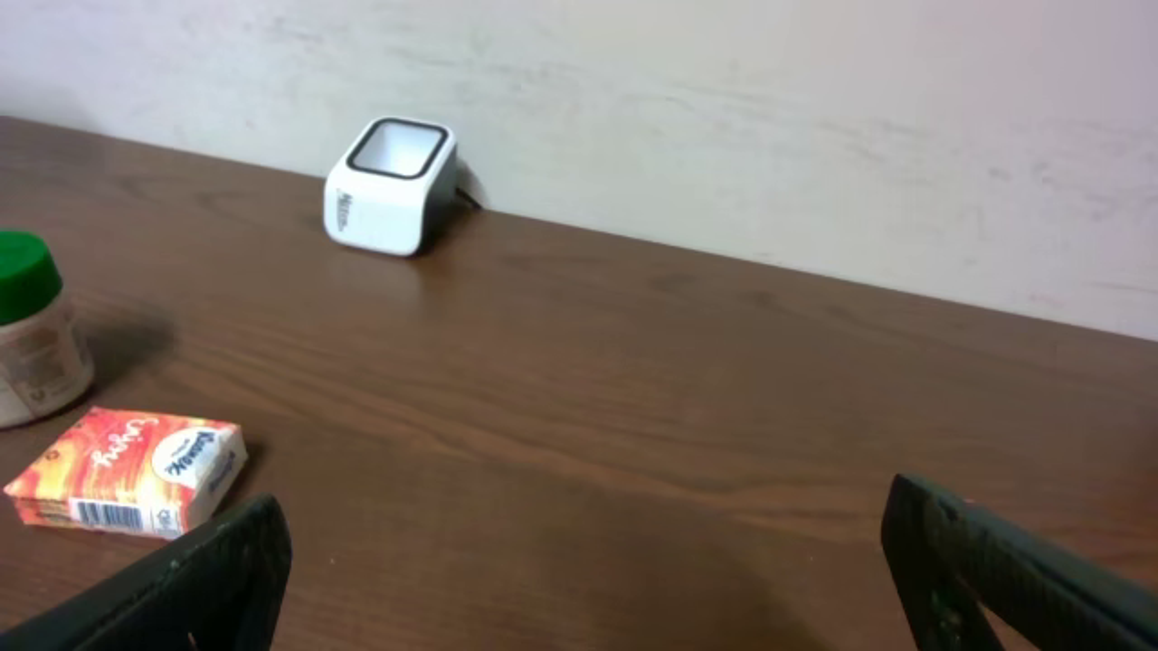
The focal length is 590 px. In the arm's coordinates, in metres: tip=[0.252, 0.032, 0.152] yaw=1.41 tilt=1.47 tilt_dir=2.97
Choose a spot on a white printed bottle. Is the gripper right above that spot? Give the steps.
White printed bottle: at (46, 362)
Where the gripper would land: below the image
Gap right in the image: about -0.252 m
Gap up in the image: about 0.173 m
Image right, in the arm's axes = (cos(yaw), sin(yaw)) = (cos(1.41), sin(1.41)) = (0.160, 0.987)
Image up, in the arm's axes = (-sin(yaw), cos(yaw)) = (-0.987, 0.160)
Move = gap right * image right + gap up * image up = -0.252 * (0.160, 0.987) + 0.173 * (-0.987, 0.160) = (-0.211, -0.221) m
Target = tip + move = (0.252, 0.032) + (-0.211, -0.221) = (0.041, -0.189) m
Length of the move = sqrt((-0.211)^2 + (-0.221)^2) = 0.306 m
Lined up (within 0.02 m)? 0.306 >= 0.02, so no
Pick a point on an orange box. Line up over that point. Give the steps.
Orange box: at (134, 472)
Where the gripper would land: below the image
Gap right in the image: about -0.175 m
Gap up in the image: about 0.116 m
Image right, in the arm's axes = (cos(yaw), sin(yaw)) = (cos(1.41), sin(1.41)) = (0.160, 0.987)
Image up, in the arm's axes = (-sin(yaw), cos(yaw)) = (-0.987, 0.160)
Move = gap right * image right + gap up * image up = -0.175 * (0.160, 0.987) + 0.116 * (-0.987, 0.160) = (-0.142, -0.154) m
Target = tip + move = (0.252, 0.032) + (-0.142, -0.154) = (0.110, -0.122) m
Length of the move = sqrt((-0.142)^2 + (-0.154)^2) = 0.209 m
Lined up before moving (within 0.02 m)? 0.209 >= 0.02, so no
